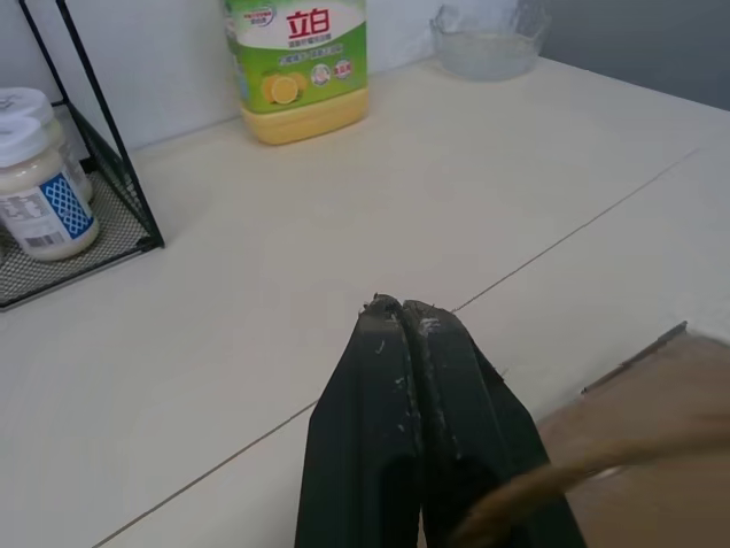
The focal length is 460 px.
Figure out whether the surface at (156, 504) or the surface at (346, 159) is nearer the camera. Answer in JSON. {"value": "surface at (156, 504)"}
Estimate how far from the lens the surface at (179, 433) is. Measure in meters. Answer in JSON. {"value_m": 0.244}
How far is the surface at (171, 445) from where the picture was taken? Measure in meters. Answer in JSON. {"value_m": 0.240}
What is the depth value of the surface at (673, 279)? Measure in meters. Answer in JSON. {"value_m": 0.311}
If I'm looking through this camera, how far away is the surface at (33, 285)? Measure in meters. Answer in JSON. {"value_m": 0.334}
